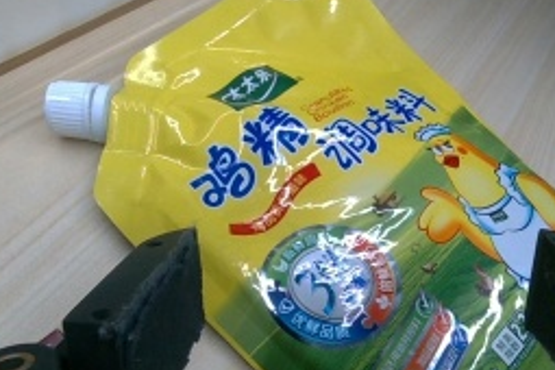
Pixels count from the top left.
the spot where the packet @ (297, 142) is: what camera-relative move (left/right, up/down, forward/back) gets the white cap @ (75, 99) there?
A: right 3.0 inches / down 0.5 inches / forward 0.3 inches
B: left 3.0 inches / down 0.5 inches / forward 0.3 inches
A
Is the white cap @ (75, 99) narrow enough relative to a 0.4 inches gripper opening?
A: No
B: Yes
A
